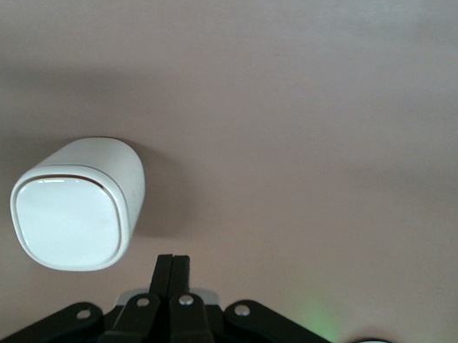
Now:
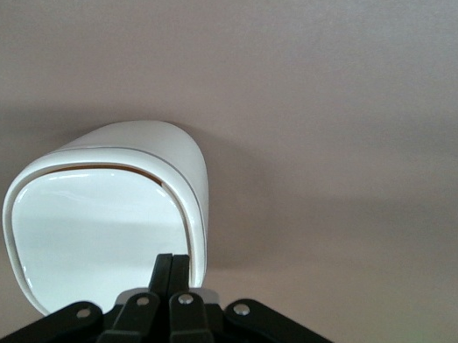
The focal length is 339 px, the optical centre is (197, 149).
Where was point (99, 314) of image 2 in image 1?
on the gripper
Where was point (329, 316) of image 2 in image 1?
[231, 266]
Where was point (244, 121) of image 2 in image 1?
[169, 139]
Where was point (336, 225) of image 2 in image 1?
[232, 207]
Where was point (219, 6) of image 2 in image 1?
[150, 66]
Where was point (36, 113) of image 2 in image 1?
[28, 130]
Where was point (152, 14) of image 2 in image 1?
[106, 69]
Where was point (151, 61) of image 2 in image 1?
[105, 99]
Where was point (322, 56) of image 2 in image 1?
[218, 99]
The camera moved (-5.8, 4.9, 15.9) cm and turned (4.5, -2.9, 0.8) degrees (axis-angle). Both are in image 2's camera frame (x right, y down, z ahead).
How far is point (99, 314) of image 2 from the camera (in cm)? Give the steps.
In image 1: it moves with the camera, so can't triangulate
Estimated depth ≈ 10.6 cm
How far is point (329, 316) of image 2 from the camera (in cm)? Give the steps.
In image 1: (231, 266)
Lens distortion: small
Without the rotation = (231, 266) rotated by (-4.5, 2.9, -0.8) degrees = (252, 297)
Parallax in x = 252 - 329 = -77 px
Pixels from centre = 252 - 197 = 55 px
Depth = (focal length · move right - pixels from centre · move ahead) / parallax = (339 · (-5.8) - 55 · 15.9) / (-77) = (-1966.2 - 874.5) / (-77) = -2840.7 / (-77) = 36.9 cm
